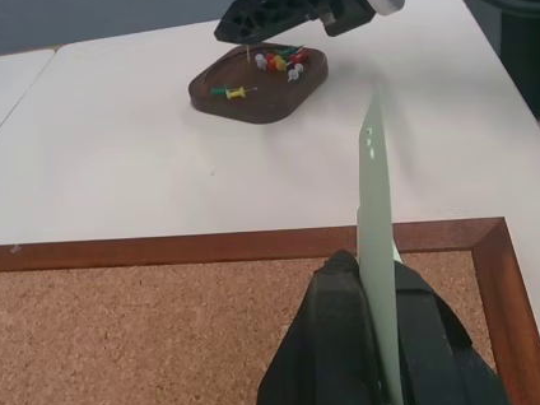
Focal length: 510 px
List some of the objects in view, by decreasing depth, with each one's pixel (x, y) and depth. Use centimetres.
1. push pin: [299, 56]; 38.2 cm
2. dark wooden tray: [277, 97]; 34.7 cm

